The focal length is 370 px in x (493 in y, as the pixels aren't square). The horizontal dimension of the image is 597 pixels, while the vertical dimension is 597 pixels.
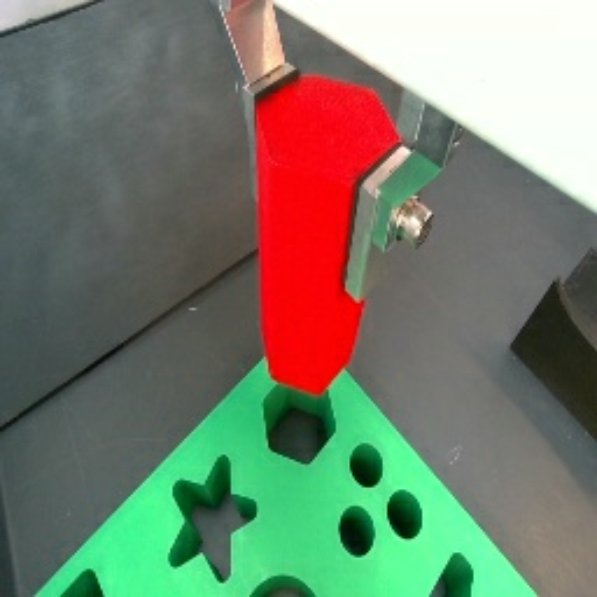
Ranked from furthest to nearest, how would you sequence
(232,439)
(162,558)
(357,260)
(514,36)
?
(232,439) > (162,558) > (357,260) > (514,36)

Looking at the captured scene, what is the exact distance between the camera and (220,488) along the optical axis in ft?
0.883

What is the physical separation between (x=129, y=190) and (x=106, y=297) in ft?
0.251

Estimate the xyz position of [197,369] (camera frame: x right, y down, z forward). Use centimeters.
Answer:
(-8.6, 4.7, 33.3)

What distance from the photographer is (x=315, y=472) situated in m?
0.240

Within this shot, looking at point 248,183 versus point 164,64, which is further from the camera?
point 248,183

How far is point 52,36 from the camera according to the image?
0.297 meters

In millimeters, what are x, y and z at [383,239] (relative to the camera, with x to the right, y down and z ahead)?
(27, -14, 109)

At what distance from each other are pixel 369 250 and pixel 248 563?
0.171 metres

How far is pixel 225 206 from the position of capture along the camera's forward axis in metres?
0.370

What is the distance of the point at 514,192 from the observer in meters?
0.431

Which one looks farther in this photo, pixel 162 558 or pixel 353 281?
pixel 162 558

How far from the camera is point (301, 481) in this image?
0.781 feet

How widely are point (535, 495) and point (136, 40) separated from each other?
43.7 cm

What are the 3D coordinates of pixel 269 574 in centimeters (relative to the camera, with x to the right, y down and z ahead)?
(-1.3, 12.1, 21.4)

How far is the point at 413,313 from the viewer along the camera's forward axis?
1.169 feet

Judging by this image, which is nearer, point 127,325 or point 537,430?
point 537,430

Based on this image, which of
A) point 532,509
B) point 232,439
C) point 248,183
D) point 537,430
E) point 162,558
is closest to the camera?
point 162,558

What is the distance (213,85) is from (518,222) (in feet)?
1.146

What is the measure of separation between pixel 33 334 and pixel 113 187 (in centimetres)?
11.7

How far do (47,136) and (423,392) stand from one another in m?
0.359

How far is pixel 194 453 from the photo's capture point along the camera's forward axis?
0.248 m

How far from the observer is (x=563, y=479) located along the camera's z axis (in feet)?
0.932
